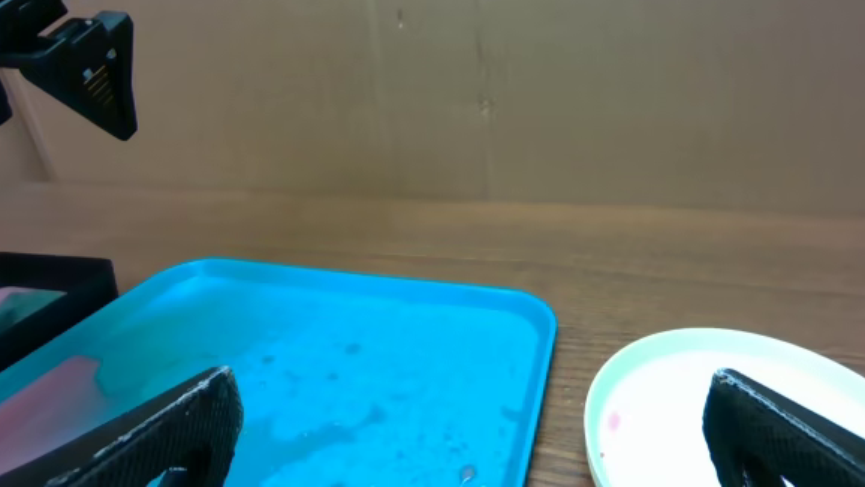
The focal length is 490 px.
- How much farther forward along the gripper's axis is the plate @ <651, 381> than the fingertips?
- 0.169 m.
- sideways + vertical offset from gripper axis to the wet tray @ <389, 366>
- Go 0.062 m left and 0.183 m down.
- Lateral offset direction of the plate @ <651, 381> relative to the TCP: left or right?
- Right.
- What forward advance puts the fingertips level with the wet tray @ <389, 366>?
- I'd say 0.213 m.
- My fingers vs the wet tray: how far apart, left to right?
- It comes to 0.062 m left.
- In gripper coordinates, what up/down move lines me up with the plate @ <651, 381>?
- It's 0.156 m down.
